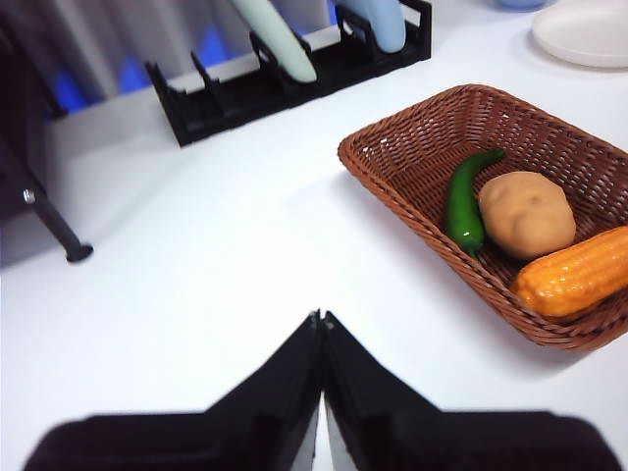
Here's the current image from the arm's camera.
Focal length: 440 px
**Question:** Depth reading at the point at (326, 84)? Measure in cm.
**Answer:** roughly 64.7cm

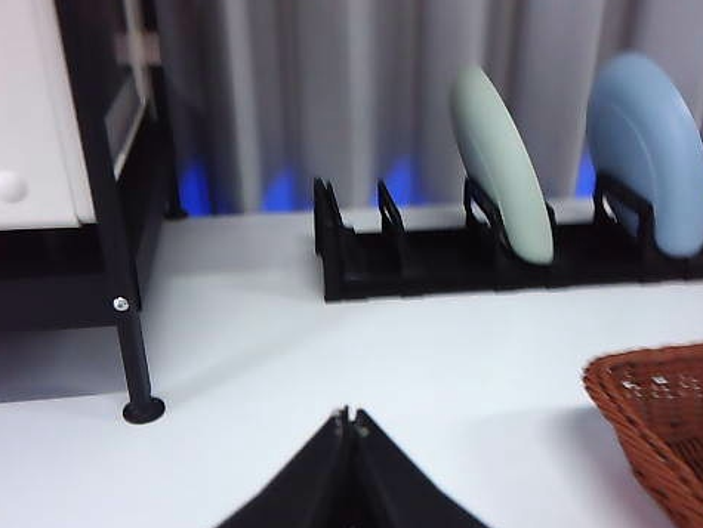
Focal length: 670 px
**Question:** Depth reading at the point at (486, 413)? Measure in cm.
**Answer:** roughly 47.8cm

